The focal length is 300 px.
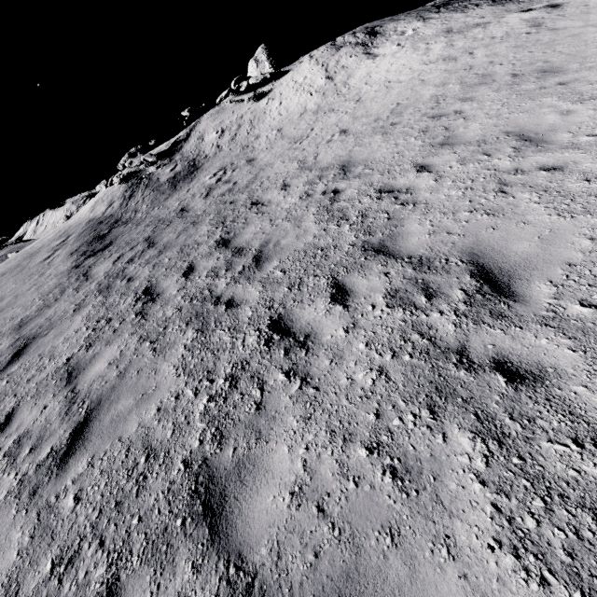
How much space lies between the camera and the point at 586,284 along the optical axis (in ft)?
10.5

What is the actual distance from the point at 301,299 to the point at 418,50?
1692 centimetres

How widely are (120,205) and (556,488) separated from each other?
18.5 metres

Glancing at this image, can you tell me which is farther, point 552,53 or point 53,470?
point 552,53

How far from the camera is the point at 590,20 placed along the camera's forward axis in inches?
374

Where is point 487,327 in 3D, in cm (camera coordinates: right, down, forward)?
(205, 32, 323)

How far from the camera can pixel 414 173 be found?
661cm

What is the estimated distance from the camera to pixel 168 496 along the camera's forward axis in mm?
3012

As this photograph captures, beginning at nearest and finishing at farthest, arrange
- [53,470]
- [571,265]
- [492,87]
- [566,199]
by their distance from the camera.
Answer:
[571,265] → [53,470] → [566,199] → [492,87]

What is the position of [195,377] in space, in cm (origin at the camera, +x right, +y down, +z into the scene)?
(-145, 111, 420)

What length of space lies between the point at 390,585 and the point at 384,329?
233 cm

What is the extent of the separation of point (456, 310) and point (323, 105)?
15.9 meters

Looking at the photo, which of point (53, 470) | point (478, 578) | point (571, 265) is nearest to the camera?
point (478, 578)

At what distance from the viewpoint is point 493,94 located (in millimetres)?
8203

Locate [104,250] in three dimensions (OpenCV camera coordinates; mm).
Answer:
(-7137, -1763, 10953)

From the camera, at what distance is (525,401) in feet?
8.47

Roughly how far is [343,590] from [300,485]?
2.49 feet

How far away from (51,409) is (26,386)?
134 cm

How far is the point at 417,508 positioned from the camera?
2.28 metres

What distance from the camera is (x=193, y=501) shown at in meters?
2.89

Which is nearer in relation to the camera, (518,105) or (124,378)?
(124,378)

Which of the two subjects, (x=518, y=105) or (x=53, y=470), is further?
(x=518, y=105)

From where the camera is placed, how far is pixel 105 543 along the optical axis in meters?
2.86
